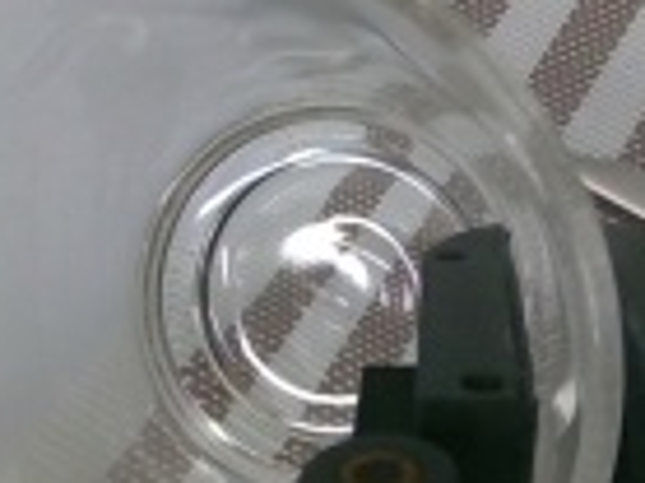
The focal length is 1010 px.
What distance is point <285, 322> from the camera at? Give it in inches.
roughly 7 inches
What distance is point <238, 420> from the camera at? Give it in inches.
roughly 7 inches
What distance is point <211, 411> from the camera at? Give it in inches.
roughly 7 inches
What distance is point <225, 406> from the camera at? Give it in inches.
roughly 7 inches
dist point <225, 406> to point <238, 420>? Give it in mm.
roughly 4 millimetres
